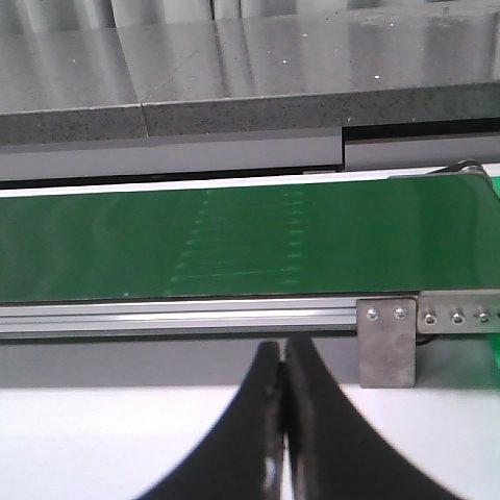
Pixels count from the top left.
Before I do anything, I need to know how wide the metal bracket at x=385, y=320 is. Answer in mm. 32 millimetres.
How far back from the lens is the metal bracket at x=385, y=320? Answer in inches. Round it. 11 inches.
